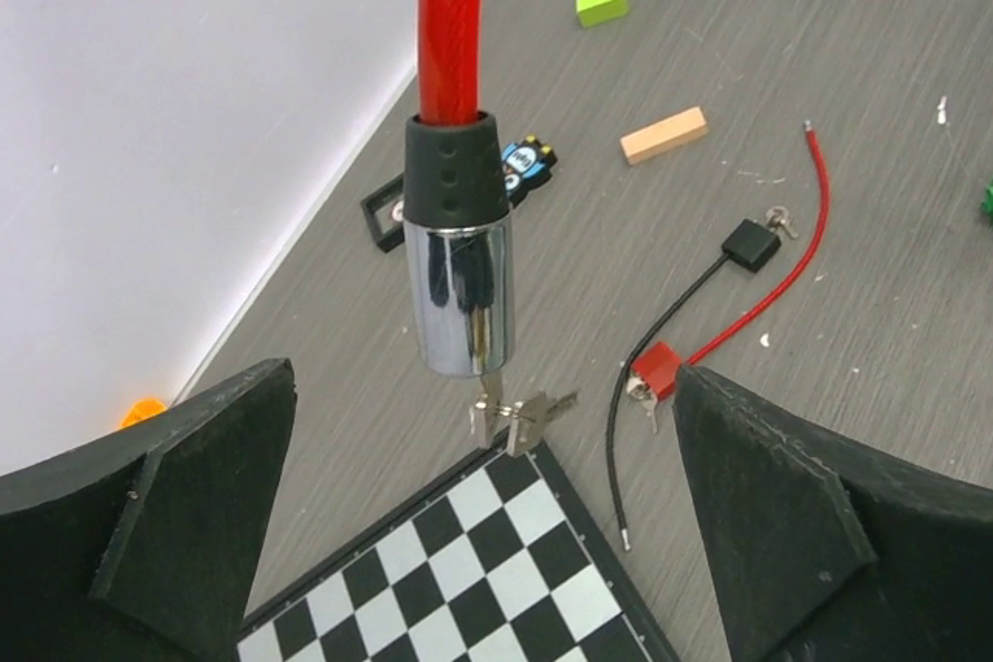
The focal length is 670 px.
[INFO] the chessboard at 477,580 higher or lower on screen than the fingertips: lower
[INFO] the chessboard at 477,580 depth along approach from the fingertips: 0.068 meters
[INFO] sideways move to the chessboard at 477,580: 0.009 meters to the left
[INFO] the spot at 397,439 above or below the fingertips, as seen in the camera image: below
